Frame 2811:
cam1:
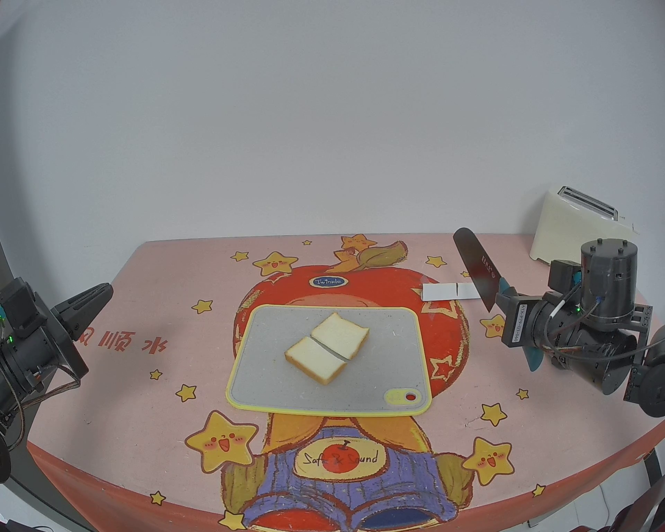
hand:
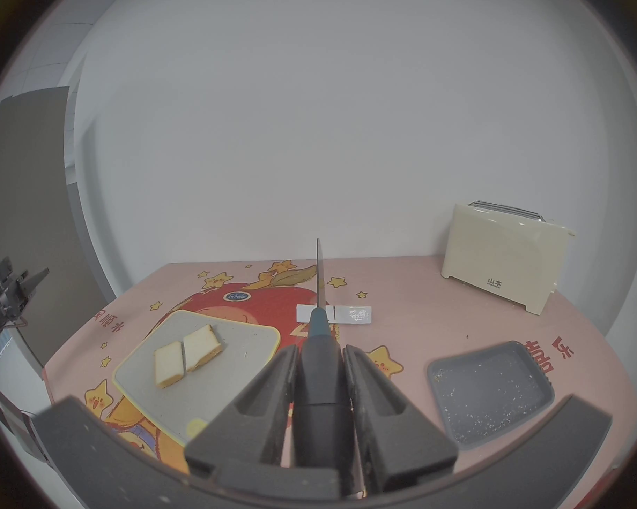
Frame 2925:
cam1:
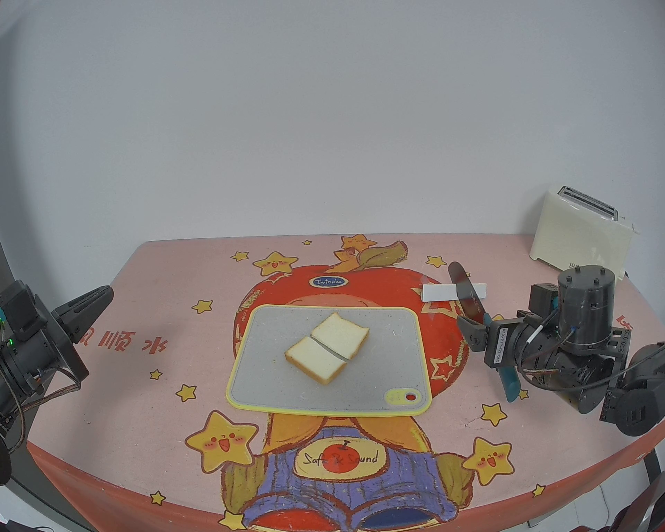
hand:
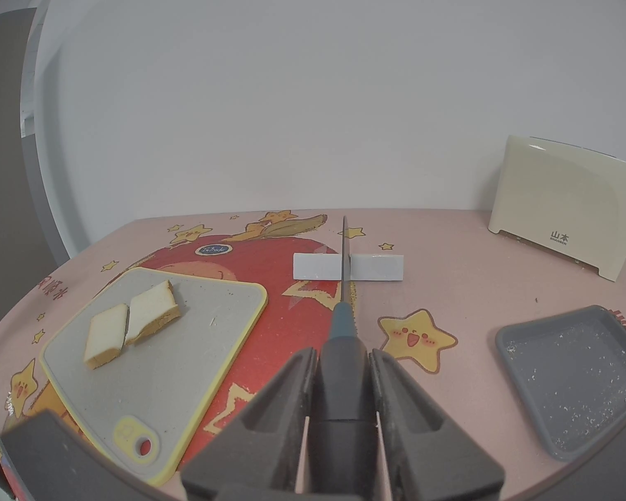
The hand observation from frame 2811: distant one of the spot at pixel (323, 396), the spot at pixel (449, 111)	The spot at pixel (449, 111)
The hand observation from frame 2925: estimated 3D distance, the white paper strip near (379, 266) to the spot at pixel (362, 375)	146 mm
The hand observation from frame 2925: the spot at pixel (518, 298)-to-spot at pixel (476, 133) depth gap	143 mm
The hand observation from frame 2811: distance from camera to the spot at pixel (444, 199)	380 mm
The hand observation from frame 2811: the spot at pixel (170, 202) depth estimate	484 mm
